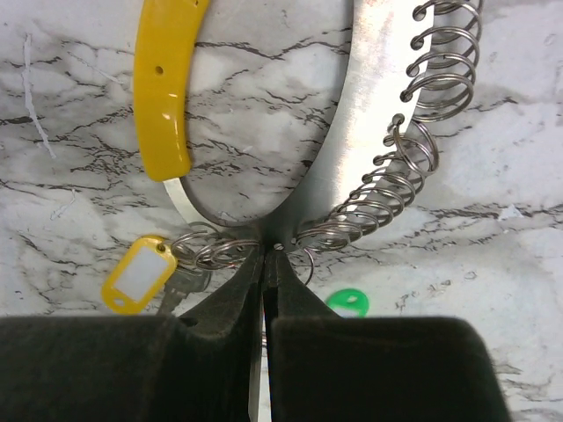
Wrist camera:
The horizontal direction the green-tagged key must move in the image to reach the yellow handle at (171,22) is left.
Left/right direction to push the yellow tag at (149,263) to the green-tagged key: right.
Sliding the green-tagged key over to the yellow handle would move it in the image in this vertical direction: up.
The vertical direction in the picture that takes the yellow tag to the yellow handle is up.
Judged by distance to the camera, the green-tagged key versus the yellow handle is farther.
With the yellow tag as reference, camera depth of the yellow handle: closer.
